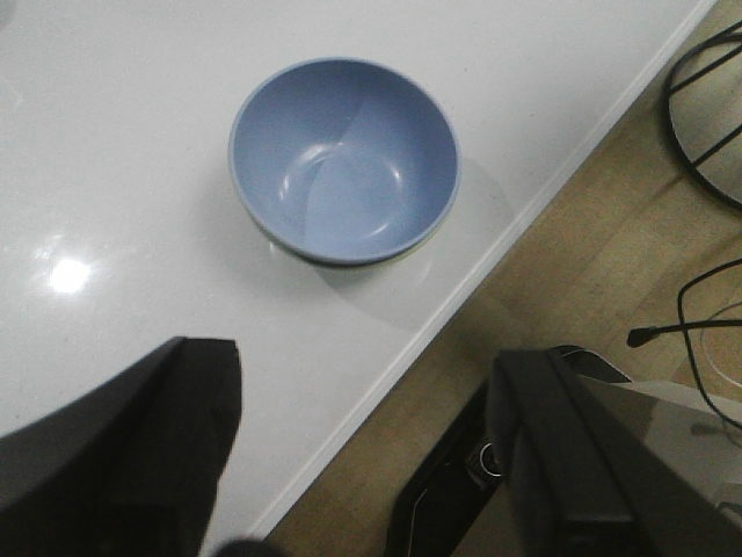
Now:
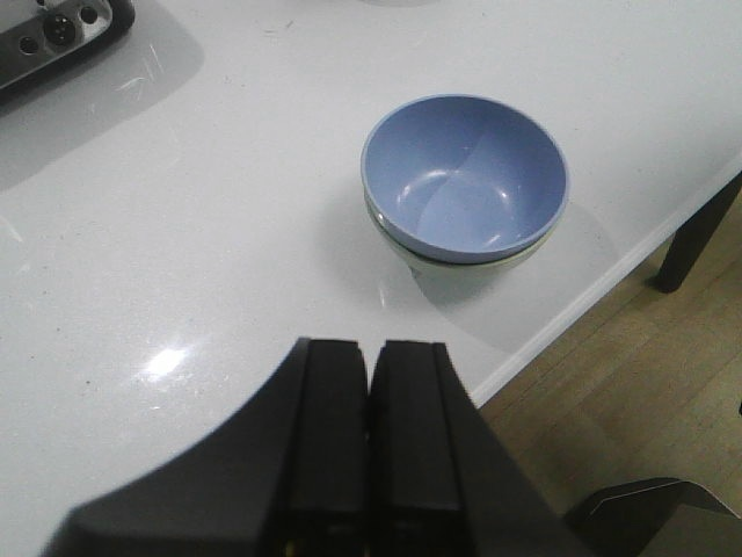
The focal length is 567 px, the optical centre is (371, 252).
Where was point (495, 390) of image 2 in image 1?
[402, 375]
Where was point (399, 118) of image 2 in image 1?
[268, 94]
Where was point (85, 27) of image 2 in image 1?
out of view
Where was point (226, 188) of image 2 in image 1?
[78, 176]
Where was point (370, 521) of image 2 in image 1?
on the gripper
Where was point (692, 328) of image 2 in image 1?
[584, 203]
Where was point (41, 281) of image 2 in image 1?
out of view
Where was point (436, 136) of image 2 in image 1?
[314, 103]
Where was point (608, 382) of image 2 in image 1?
[510, 264]
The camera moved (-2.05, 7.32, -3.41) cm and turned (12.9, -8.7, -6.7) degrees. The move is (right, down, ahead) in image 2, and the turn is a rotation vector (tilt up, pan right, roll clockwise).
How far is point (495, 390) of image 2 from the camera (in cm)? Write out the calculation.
Match in image 1: (402, 375)
Lens distortion: small
Corrected for the turn = (402, 375) rotated by (-12.9, 8.7, 6.7) degrees = (472, 530)
Parallax in y = 530 - 390 = 140 px
Pixels from centre = 530 - 252 = 278 px
Depth = (focal length * move down - pixels from centre * move ahead) / parallax = (567 * 7.32 - 278 * (-3.41)) / 140 = (4150.44 - (-947.98)) / 140 = 5098.42 / 140 = 36.4 cm
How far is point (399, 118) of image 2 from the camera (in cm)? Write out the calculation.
Match in image 1: (268, 94)
Lens distortion: small
Corrected for the turn = (268, 94) rotated by (-12.9, 8.7, 6.7) degrees = (368, 221)
Parallax in y = 221 - 118 = 103 px
Pixels from centre = 221 - 252 = -31 px
Depth = (focal length * move down - pixels from centre * move ahead) / parallax = (567 * 7.32 - (-31) * (-3.41)) / 103 = (4150.44 - 105.71) / 103 = 4044.73 / 103 = 39.3 cm
